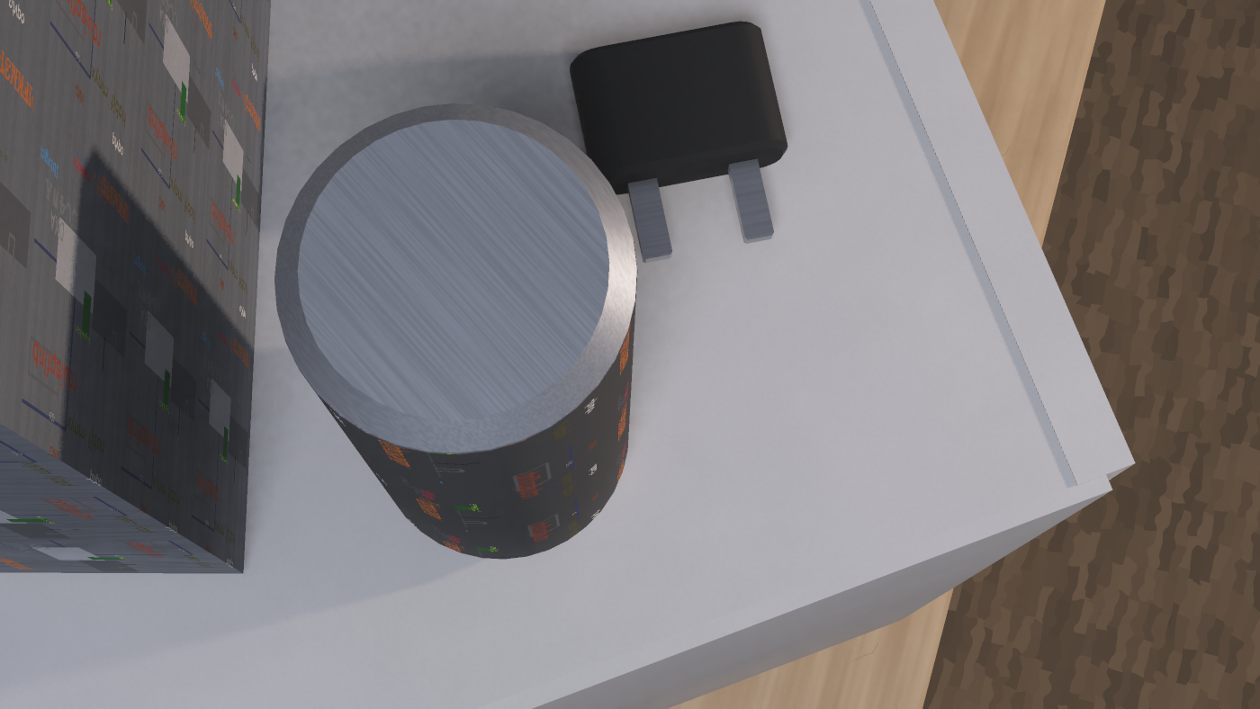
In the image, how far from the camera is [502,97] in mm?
427

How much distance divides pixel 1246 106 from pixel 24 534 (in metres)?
1.480

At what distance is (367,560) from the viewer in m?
0.404

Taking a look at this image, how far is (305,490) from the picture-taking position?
0.407 meters

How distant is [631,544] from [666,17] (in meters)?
0.118

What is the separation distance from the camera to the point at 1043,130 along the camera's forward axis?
0.749 metres

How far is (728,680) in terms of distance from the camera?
0.652 metres

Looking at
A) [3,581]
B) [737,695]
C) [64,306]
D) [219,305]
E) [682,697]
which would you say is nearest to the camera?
[64,306]

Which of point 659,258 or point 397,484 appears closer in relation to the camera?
point 397,484

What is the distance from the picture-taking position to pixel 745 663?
0.570 meters

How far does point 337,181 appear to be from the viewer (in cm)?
28.2

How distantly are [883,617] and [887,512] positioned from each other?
221 millimetres

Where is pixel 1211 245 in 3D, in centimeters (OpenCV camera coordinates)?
(49.0, -9.2, 163.0)

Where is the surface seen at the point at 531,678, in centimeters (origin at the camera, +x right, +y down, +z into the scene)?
(-2.0, 6.7, 39.9)

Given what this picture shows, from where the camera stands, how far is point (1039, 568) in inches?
61.69

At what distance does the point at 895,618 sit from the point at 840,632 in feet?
0.224

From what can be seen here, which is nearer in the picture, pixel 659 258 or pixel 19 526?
pixel 19 526
